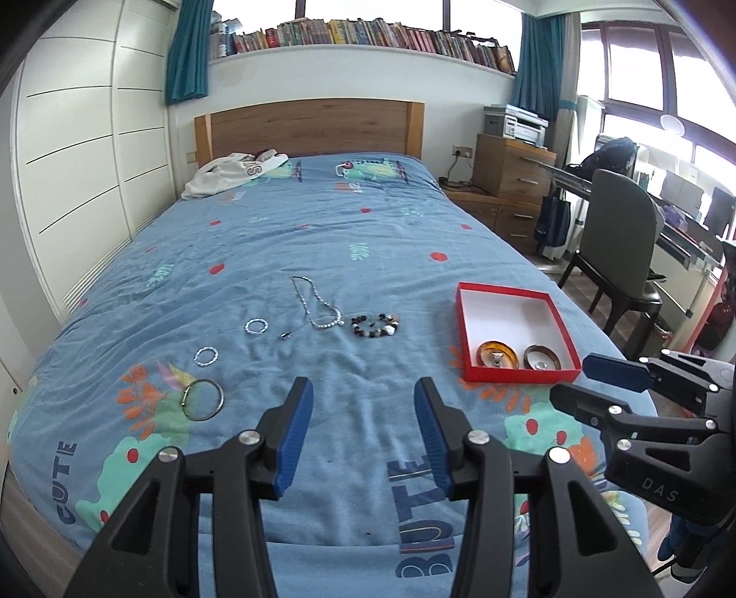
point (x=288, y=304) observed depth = 507 millimetres
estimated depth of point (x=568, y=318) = 495 millimetres
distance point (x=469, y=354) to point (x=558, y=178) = 1564 millimetres
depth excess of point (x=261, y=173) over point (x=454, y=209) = 210 millimetres
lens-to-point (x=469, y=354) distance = 385 millimetres
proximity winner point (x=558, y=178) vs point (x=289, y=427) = point (x=289, y=427)
